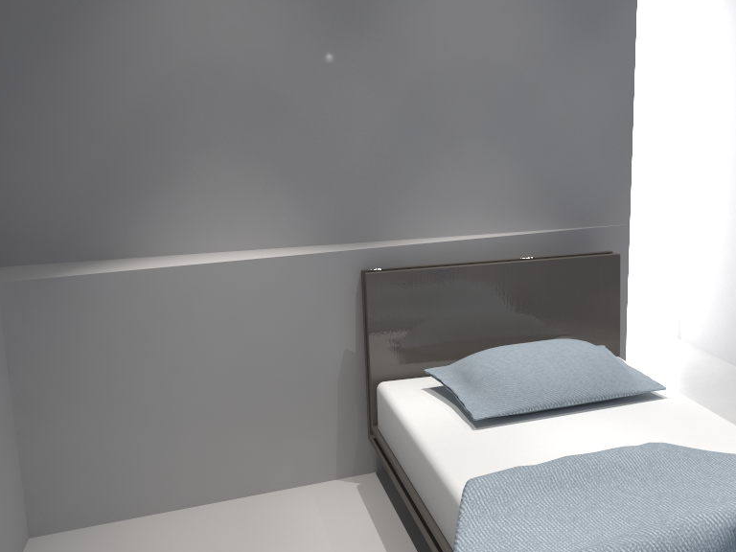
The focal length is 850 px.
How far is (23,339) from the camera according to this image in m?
2.84

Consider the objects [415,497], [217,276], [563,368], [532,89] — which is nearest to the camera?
[415,497]

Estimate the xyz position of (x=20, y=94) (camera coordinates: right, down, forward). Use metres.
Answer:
(-1.18, -0.62, 2.94)

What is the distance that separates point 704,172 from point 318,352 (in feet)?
8.54

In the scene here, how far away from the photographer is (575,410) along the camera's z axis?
9.13 feet

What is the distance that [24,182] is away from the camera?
3.00 meters

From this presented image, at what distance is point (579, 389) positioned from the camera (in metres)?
2.77

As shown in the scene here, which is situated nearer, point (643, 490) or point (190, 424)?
point (643, 490)

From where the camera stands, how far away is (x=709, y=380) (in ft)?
13.9

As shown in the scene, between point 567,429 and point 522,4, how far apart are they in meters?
1.65

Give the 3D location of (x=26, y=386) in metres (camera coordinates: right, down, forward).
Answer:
(-1.13, 0.37, 2.87)

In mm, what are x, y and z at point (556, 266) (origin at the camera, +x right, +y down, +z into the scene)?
(730, -35, 3263)

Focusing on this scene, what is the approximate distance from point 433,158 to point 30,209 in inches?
58.2

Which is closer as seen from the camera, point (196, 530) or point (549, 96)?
point (196, 530)

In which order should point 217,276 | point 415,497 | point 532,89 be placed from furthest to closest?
point 532,89, point 217,276, point 415,497

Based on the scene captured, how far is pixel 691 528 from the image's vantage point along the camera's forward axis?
5.73 ft

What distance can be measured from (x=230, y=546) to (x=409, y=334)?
3.19 ft

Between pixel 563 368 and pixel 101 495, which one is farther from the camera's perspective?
pixel 101 495

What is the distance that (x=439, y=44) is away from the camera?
3217 millimetres

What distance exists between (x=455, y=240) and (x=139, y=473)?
145cm

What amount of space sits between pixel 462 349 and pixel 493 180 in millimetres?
689

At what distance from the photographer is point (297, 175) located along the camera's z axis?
320 cm

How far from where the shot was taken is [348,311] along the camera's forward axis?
126 inches
